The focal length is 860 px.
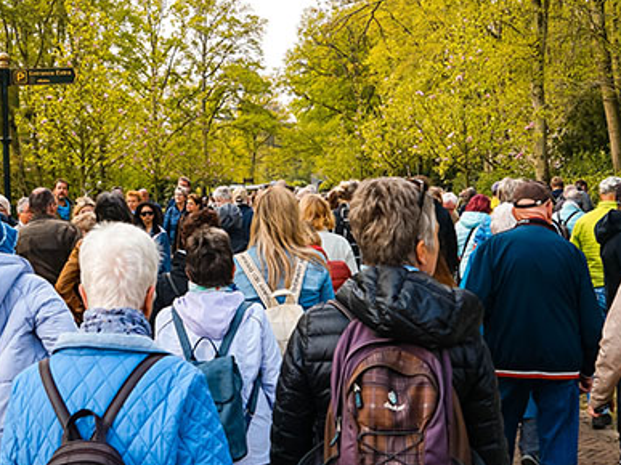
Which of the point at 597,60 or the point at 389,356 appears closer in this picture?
the point at 389,356

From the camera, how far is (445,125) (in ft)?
91.9

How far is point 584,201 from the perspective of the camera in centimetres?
1090

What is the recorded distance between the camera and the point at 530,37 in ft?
89.3

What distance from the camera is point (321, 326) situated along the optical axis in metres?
2.73

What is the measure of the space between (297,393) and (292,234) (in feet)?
6.73

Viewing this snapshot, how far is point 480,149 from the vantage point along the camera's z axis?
28381 mm

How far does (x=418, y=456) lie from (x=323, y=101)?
143 ft

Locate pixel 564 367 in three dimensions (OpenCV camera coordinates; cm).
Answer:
(146, 78, 507)

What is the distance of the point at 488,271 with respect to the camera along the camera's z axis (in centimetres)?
528

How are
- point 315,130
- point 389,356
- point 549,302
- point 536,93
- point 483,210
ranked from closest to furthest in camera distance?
1. point 389,356
2. point 549,302
3. point 483,210
4. point 536,93
5. point 315,130

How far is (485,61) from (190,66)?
1182 centimetres

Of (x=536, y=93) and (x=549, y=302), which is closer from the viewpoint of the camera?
(x=549, y=302)

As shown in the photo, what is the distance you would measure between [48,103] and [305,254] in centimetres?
1934

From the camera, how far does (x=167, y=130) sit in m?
28.6

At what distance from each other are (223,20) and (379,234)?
105ft

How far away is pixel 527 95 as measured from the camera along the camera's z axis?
27762mm

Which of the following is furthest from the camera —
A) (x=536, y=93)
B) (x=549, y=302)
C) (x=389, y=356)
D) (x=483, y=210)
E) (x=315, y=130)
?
(x=315, y=130)

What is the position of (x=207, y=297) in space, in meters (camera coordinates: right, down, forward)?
(-0.46, 0.29, 3.84)

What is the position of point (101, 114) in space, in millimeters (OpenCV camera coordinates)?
(-5613, -3181, 22882)

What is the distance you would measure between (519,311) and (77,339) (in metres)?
3.30

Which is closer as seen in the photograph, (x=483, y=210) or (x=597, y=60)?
(x=483, y=210)

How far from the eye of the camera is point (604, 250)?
612 cm
